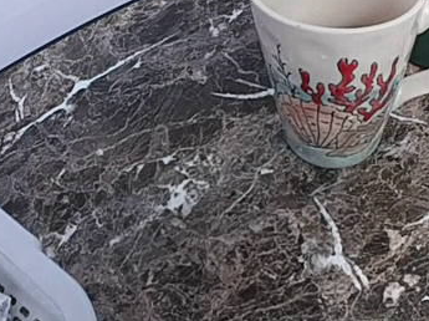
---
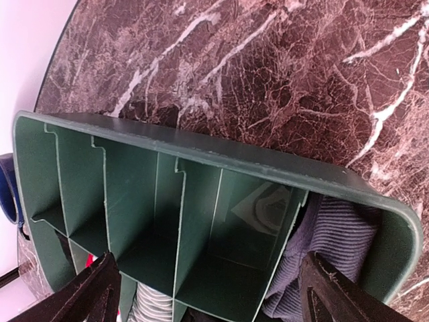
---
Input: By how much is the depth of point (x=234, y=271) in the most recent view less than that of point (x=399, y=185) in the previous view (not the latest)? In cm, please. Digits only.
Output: 9.2
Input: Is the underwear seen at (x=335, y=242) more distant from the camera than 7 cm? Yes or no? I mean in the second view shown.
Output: yes
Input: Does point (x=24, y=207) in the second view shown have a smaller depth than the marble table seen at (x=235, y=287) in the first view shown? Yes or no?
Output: yes
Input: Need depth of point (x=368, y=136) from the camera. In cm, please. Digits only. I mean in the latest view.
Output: 13.6
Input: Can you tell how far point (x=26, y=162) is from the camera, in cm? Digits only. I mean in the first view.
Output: 35.4
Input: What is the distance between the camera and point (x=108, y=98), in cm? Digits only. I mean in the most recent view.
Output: 21.1
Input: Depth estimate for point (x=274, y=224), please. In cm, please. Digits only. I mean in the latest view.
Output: 17.5
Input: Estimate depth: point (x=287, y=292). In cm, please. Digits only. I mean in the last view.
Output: 11.5
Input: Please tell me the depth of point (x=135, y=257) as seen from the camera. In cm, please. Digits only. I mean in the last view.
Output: 17.7
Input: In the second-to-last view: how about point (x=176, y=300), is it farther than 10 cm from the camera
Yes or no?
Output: yes
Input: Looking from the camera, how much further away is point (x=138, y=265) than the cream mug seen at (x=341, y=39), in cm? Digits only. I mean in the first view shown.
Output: 11.0
